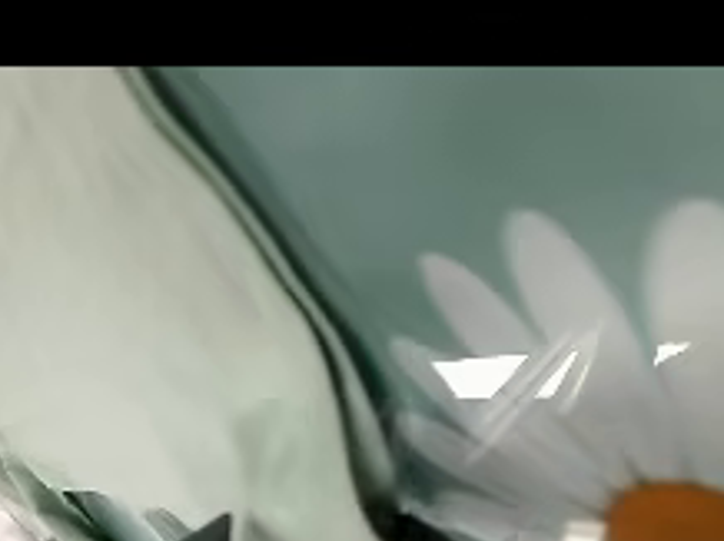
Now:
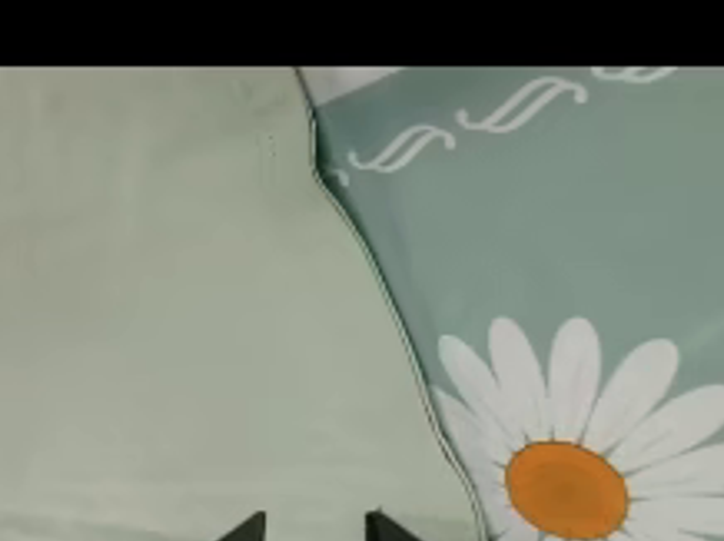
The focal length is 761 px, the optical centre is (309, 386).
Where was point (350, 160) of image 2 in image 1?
out of view
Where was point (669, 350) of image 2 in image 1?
out of view
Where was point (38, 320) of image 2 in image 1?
out of view
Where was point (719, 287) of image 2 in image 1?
out of view
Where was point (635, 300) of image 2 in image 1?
out of view
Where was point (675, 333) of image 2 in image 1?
out of view
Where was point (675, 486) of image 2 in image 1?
out of view
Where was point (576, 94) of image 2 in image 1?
out of view
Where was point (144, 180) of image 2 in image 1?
out of view
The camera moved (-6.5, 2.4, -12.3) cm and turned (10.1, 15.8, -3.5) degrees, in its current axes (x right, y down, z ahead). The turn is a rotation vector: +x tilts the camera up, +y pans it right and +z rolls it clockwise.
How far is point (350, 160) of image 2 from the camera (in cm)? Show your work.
In image 1: out of view, so can't triangulate
Estimated depth ~ 22.2 cm
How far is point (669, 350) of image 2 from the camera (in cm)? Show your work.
In image 1: out of view, so can't triangulate
Estimated depth ~ 20.2 cm
